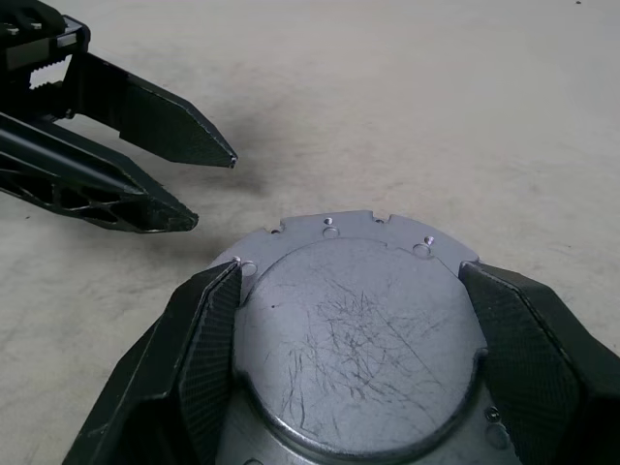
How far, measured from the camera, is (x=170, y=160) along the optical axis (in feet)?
0.483

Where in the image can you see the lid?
(359, 328)

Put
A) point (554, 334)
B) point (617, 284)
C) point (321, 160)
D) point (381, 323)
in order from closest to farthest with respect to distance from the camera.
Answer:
point (554, 334) < point (381, 323) < point (617, 284) < point (321, 160)

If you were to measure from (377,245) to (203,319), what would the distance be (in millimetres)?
56

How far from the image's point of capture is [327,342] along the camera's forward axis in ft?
0.292

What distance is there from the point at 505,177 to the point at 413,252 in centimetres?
8.4

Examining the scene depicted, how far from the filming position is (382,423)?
7.6cm

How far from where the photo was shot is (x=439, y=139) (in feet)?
0.607

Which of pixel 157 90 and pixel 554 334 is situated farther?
pixel 157 90

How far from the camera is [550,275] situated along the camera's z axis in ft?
0.431

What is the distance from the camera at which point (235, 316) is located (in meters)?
0.095

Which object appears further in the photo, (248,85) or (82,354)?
(248,85)

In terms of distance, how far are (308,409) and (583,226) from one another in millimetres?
130

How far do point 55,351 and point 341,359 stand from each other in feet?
0.283

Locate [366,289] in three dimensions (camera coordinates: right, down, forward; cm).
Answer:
(1.6, 1.4, 9.9)

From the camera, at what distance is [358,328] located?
9.1 centimetres

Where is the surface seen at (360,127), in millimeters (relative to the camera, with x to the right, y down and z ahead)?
(29, -54, 193)

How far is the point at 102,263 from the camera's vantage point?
136mm
